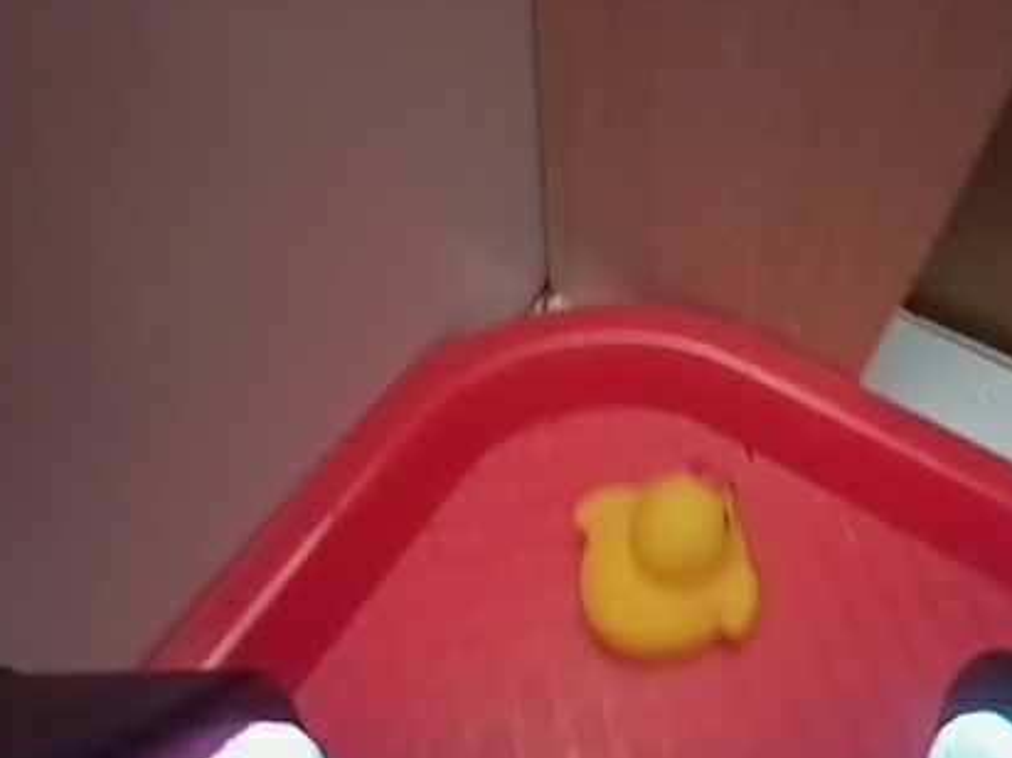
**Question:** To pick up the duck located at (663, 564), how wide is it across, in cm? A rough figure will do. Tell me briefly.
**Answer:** Around 3 centimeters across.

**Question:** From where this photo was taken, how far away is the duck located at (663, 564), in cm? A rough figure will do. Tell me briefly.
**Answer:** 14 centimeters.

